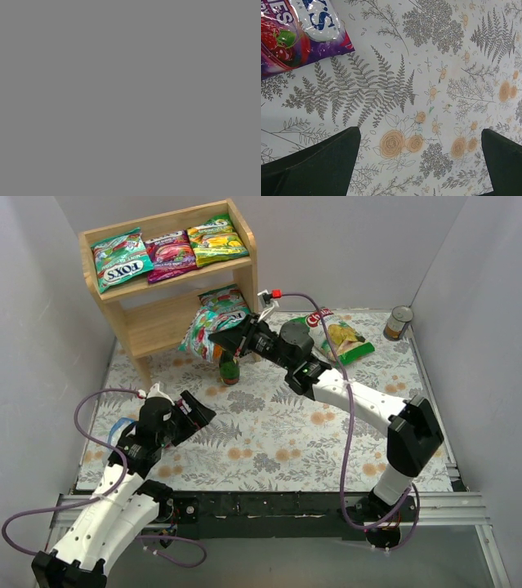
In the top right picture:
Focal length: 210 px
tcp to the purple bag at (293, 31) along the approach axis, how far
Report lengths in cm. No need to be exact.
Estimated 7 cm.
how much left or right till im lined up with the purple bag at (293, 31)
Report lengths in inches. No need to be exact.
Maybe 4 in to the left.
